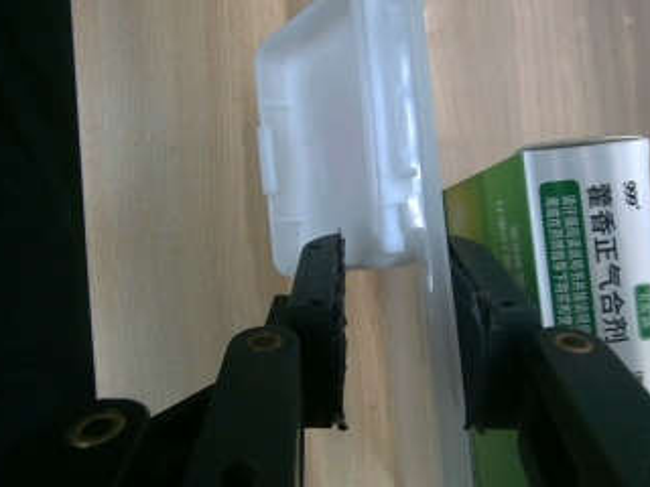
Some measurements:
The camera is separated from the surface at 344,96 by 11.0cm.
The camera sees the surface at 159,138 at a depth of 18.1cm.
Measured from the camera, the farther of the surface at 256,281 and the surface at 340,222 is the surface at 256,281.
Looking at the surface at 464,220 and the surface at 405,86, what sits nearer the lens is the surface at 405,86.
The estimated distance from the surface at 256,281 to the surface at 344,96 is 9.4cm.
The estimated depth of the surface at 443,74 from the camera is 18.6cm.
